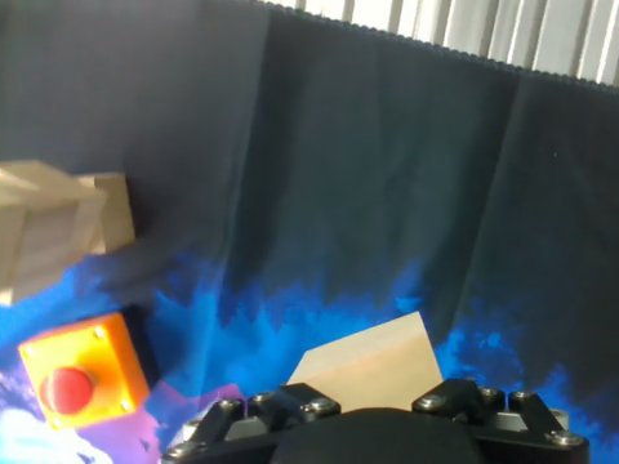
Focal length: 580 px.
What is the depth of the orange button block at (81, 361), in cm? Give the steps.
Physical span ~ 8.1 cm
Edges: (68, 325), (102, 420)
Span in pixels = sqrt((102 - 68)**2 + (420 - 325)**2) = 101 px
Distance = focal length * physical span / span in pixels = 580 * 8.1 / 101 = 46.5 cm
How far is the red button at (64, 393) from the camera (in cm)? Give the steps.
Physical span ~ 3.7 cm
Edges: (56, 411), (78, 368)
Span in pixels = sqrt((78 - 56)**2 + (411 - 368)**2) = 48 px
Distance = focal length * physical span / span in pixels = 580 * 3.7 / 48 = 44.7 cm
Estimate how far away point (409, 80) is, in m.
0.502
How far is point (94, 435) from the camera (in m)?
0.539
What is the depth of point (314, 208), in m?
0.515
